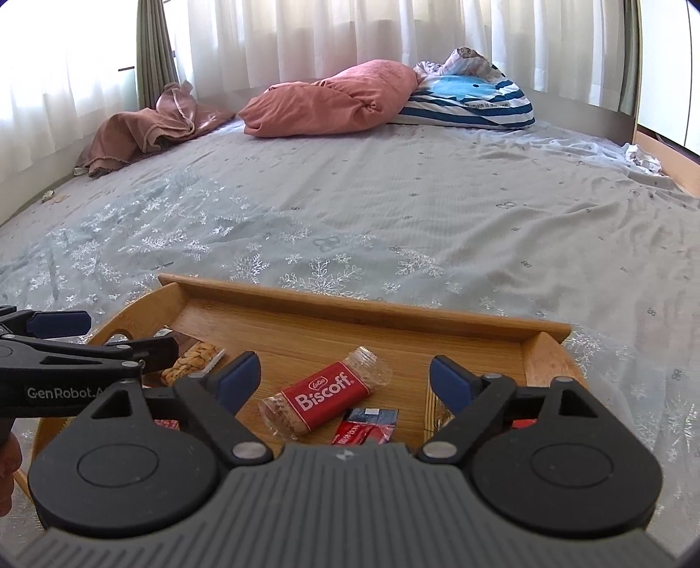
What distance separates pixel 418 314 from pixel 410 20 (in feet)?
4.47

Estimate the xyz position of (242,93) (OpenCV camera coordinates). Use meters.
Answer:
(-0.494, -0.884, 1.326)

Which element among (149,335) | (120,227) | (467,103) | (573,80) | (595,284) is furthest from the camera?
(573,80)

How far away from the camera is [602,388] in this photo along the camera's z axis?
0.584 ft

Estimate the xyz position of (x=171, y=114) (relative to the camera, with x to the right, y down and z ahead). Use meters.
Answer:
(-0.701, -0.660, 1.054)

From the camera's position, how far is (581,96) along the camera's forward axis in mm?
995

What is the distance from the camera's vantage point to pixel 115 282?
312mm

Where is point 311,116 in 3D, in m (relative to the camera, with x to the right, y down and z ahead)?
(-0.094, -0.437, 0.802)

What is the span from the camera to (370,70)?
881mm

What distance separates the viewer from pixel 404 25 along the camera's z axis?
1.04 m

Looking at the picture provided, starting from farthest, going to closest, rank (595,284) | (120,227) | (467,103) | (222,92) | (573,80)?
1. (222,92)
2. (573,80)
3. (467,103)
4. (120,227)
5. (595,284)

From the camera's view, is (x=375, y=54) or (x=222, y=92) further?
(x=222, y=92)

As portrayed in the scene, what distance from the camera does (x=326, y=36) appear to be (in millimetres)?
1131

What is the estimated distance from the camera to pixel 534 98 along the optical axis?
1.08m

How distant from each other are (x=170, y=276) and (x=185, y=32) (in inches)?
63.69

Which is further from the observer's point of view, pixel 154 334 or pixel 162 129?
pixel 162 129

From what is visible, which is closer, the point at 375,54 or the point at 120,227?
the point at 120,227

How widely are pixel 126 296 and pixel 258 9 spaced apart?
1.47m

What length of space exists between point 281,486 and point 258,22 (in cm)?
165.0

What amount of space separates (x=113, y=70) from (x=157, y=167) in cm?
89.9

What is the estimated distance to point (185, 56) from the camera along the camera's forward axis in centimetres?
121.3

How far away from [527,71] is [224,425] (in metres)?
1.54

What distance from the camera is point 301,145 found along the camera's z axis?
76.0 centimetres
